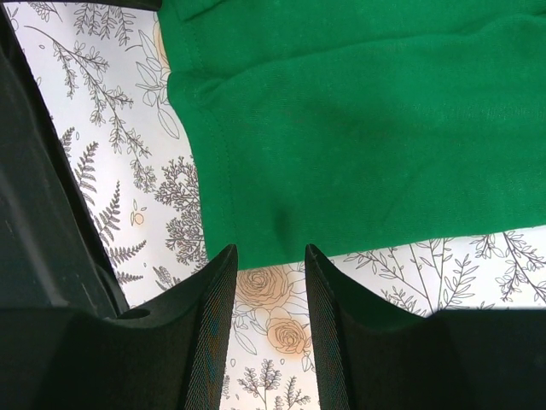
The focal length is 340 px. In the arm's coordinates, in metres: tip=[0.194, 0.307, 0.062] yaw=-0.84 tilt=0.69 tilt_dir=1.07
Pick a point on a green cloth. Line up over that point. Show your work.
Green cloth: at (351, 125)
Going straight down, the gripper lands at: (291, 226)
Offset right in the picture ~ 0.032 m
Offset up in the picture ~ 0.055 m
Picture right, in the arm's axes = (cos(yaw), sin(yaw)) = (cos(-0.84), sin(-0.84)) = (0.667, -0.745)
Picture up, in the arm's axes = (-sin(yaw), cos(yaw)) = (0.745, 0.667)
Move = offset right * picture right + offset up * picture up = 0.032 * (0.667, -0.745) + 0.055 * (0.745, 0.667) = (0.062, 0.013) m
Target = tip + move = (0.194, 0.307) + (0.062, 0.013) = (0.256, 0.320) m
Distance to move = sqrt(0.062**2 + 0.013**2) = 0.063 m
Lined up before the move (within 0.02 m)? 0.063 >= 0.02, so no
